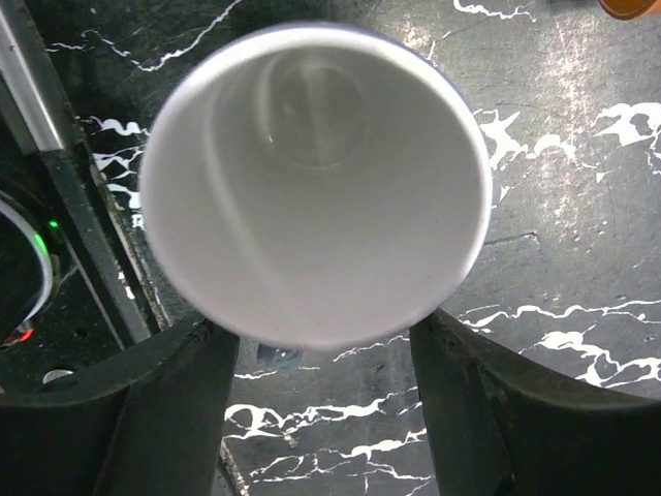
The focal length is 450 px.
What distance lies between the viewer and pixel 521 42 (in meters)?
0.154

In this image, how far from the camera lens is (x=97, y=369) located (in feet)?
0.276

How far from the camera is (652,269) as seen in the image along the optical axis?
0.201 m

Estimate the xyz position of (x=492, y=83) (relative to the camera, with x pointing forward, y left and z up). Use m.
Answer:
(0.160, -0.058, 0.059)

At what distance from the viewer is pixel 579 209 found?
0.608 feet

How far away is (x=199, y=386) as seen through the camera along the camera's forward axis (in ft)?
0.329

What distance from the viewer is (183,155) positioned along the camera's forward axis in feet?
0.292

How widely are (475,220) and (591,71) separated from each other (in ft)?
0.369

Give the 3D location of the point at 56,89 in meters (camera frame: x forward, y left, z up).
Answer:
(0.157, 0.098, 0.056)

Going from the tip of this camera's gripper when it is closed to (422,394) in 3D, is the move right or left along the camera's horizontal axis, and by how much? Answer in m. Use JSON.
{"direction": "right", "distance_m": 0.029}

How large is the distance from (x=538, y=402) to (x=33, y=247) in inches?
7.00

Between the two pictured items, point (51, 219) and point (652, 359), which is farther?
point (652, 359)

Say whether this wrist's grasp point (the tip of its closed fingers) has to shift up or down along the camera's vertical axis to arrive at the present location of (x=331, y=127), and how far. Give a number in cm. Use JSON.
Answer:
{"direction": "up", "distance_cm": 6.0}

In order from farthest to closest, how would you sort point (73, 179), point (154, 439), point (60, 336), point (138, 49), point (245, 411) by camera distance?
1. point (245, 411)
2. point (60, 336)
3. point (73, 179)
4. point (138, 49)
5. point (154, 439)

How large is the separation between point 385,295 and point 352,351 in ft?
0.401

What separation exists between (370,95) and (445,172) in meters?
0.057

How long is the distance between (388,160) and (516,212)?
0.275ft

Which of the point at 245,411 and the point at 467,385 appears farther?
the point at 245,411

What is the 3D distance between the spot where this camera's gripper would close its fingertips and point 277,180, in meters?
0.043

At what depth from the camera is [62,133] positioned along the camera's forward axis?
166 millimetres

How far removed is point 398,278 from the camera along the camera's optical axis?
0.104 meters

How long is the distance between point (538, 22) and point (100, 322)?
217 millimetres

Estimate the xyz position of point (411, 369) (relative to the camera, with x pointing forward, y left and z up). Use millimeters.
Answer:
(225, -41, -61)

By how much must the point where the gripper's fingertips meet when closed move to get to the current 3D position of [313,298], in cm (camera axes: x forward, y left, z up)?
(-4.1, 0.1, 0.7)

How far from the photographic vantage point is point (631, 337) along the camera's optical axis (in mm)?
220

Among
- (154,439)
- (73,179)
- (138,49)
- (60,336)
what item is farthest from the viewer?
(60,336)
